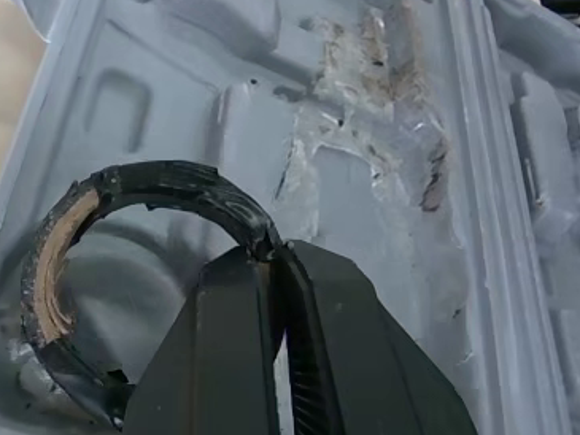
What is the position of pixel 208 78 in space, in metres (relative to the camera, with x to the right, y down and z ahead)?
(-0.021, -0.035, 0.157)

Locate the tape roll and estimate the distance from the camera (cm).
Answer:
(153,177), 10.4 cm

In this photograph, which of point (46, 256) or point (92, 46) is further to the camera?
point (92, 46)

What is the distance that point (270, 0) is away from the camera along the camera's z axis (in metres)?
0.177

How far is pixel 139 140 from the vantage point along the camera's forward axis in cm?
13.6

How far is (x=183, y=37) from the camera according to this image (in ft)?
0.515

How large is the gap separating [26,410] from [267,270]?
5.0 centimetres

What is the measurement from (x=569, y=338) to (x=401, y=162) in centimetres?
6.8

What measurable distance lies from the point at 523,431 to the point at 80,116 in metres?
0.123

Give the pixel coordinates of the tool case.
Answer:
(191, 67)

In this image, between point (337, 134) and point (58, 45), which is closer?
point (58, 45)

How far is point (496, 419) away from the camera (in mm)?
148

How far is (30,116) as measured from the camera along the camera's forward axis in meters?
0.122

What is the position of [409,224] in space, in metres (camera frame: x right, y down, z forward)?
(0.031, 0.002, 0.170)

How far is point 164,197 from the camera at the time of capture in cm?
10.5

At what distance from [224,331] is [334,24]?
0.148 m

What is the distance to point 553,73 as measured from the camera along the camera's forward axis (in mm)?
264

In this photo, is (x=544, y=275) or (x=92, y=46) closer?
(x=92, y=46)

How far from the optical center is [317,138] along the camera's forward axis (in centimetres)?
16.8
